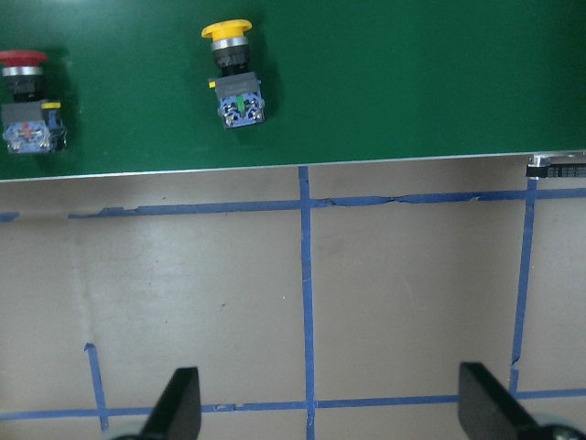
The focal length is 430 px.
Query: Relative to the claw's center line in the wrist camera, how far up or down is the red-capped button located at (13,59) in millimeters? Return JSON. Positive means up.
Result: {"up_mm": 164}
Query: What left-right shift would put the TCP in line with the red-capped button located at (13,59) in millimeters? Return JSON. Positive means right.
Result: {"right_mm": -234}
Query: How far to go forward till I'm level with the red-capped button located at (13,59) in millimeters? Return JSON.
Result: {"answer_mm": 191}
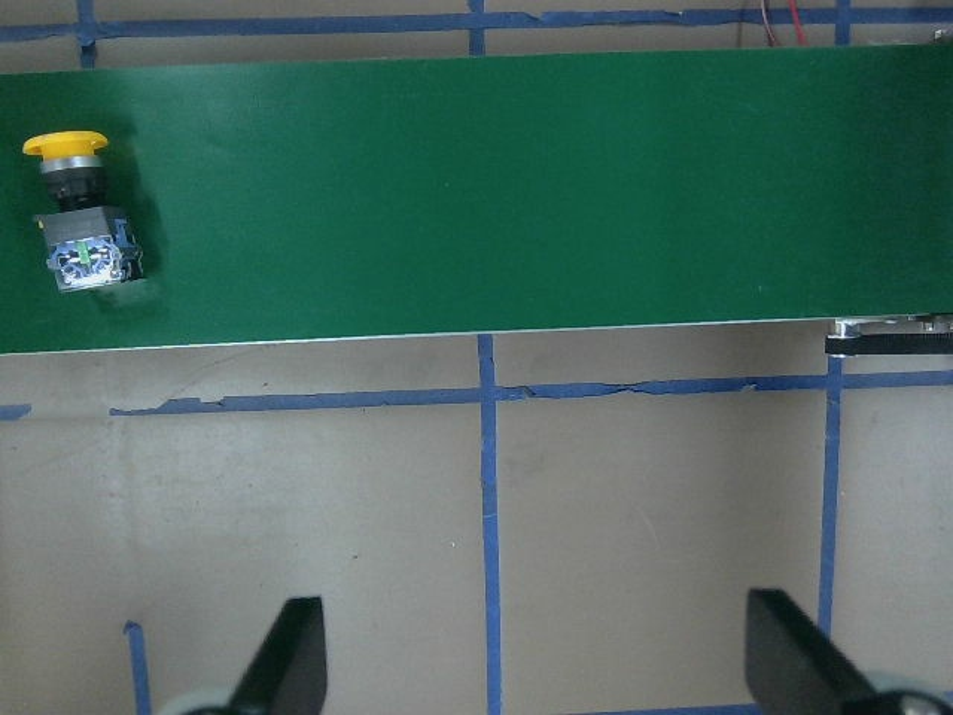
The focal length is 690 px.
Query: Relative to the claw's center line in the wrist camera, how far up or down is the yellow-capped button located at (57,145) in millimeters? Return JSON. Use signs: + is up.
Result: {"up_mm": 145}
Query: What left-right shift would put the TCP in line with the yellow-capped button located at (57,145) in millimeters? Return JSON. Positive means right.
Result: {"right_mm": -232}
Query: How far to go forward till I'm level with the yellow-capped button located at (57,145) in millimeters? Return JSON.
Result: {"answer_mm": 214}
